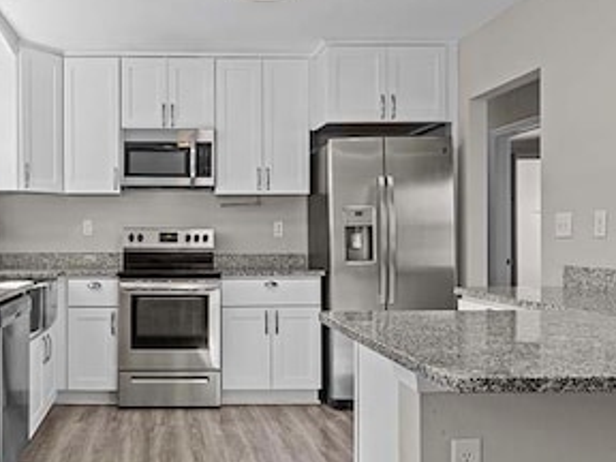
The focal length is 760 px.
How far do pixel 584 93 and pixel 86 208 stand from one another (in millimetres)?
3363

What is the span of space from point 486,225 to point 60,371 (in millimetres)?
2944

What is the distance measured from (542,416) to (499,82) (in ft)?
10.6

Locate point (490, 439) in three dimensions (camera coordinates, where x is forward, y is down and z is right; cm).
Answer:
(180, 47, 40)

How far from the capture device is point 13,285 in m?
3.54

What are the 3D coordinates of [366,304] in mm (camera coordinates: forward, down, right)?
(5097, 488, 361)

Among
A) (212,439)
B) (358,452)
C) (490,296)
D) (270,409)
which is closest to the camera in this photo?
(358,452)

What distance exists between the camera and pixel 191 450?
13.0 feet

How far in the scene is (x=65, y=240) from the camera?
5.45 meters

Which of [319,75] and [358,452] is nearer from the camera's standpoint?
[358,452]

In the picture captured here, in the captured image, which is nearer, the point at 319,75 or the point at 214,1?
the point at 214,1

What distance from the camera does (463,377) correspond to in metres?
1.45

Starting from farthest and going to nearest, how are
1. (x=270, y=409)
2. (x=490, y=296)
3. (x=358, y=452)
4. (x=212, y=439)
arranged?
1. (x=270, y=409)
2. (x=212, y=439)
3. (x=490, y=296)
4. (x=358, y=452)

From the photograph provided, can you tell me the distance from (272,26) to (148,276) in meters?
1.78

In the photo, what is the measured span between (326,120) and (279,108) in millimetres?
440

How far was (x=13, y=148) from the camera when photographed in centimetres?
474

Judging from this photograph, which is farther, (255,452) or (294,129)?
(294,129)

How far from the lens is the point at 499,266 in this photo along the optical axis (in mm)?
5346

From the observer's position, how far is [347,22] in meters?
4.71

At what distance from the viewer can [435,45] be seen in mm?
5315

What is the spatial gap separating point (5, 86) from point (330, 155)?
217 cm

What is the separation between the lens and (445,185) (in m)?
5.13

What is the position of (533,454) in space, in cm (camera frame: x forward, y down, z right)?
(182, 51, 50)
